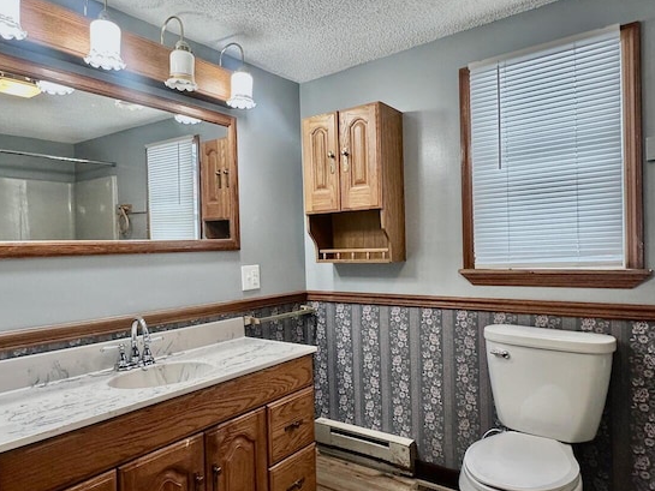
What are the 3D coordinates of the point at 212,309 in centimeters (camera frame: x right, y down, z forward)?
(-55, 31, 218)

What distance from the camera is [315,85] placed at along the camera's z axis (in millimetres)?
2738

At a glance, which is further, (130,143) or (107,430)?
(130,143)

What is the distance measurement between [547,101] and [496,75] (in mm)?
264

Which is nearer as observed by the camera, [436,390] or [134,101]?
[134,101]

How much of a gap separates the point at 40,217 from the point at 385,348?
170 centimetres

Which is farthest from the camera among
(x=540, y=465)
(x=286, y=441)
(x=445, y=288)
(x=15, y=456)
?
(x=445, y=288)

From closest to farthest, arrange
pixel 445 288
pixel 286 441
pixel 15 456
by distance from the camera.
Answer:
pixel 15 456
pixel 286 441
pixel 445 288

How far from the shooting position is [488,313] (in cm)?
212

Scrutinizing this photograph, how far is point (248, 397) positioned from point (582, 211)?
1.55m

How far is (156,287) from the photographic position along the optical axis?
1.98 m

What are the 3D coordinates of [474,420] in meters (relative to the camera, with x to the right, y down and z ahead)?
(0.70, 0.83, 2.16)

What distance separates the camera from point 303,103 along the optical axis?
278 cm

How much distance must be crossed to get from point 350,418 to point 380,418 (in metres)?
0.20

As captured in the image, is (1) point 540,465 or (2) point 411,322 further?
(2) point 411,322

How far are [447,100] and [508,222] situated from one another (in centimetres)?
66

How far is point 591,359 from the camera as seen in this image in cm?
172

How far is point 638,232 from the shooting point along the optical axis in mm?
1782

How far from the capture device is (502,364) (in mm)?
1912

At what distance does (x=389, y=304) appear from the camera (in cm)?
242

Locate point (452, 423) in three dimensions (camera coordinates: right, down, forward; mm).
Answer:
(612, 872, 2223)

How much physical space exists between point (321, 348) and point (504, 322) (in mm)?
1086

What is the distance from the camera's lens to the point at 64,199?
5.52 ft
